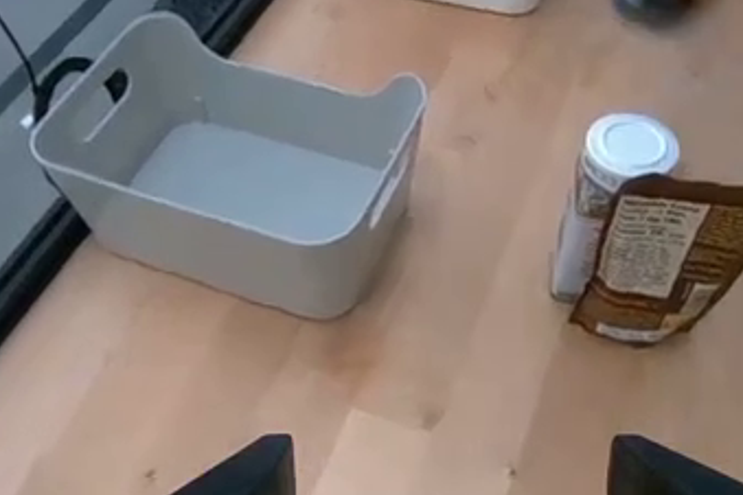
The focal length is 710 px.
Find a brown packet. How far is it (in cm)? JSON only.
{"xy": [689, 228], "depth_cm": 32.9}
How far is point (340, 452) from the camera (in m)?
0.37
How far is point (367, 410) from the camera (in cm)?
38.6
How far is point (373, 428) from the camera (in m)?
0.38
